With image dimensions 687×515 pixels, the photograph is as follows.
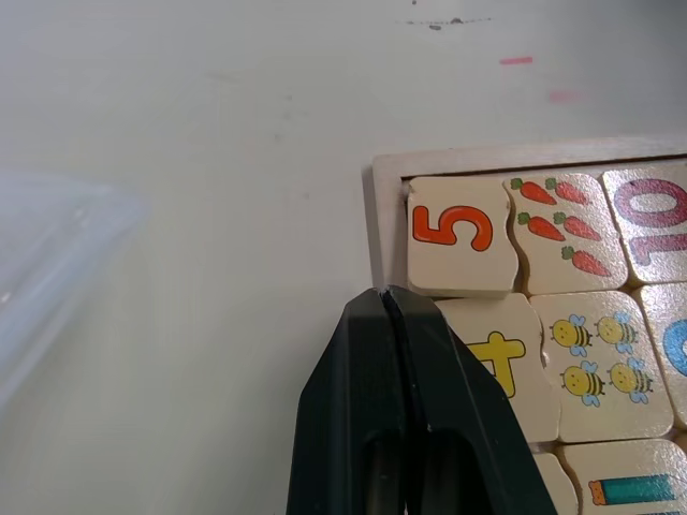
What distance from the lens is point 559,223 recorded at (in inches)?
4.68

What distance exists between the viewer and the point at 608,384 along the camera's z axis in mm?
102

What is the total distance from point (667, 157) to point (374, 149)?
90 mm

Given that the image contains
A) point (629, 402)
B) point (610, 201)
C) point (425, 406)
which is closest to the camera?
point (425, 406)

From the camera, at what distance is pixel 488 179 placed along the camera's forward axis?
0.13 m

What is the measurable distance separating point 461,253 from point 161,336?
0.283 feet

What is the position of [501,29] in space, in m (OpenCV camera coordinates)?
(0.058, -0.084, 0.154)

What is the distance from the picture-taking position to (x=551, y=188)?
0.12 m

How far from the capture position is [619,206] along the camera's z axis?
0.393 feet

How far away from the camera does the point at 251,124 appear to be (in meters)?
0.14

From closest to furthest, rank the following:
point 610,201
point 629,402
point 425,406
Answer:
point 425,406
point 629,402
point 610,201

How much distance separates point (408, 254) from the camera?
0.12 metres

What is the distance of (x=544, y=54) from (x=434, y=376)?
136 millimetres

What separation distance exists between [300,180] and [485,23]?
0.309 ft

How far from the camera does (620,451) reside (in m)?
0.10

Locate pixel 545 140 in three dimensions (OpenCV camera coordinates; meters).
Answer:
(0.065, -0.038, 0.135)

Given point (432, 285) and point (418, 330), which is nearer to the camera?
point (418, 330)

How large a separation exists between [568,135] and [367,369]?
0.370ft

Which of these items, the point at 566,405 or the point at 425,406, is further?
the point at 566,405

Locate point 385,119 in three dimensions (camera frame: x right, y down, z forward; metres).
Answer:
(0.014, -0.046, 0.141)

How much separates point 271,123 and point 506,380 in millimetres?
107

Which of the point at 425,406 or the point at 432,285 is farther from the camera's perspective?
the point at 432,285

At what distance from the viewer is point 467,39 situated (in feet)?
0.50
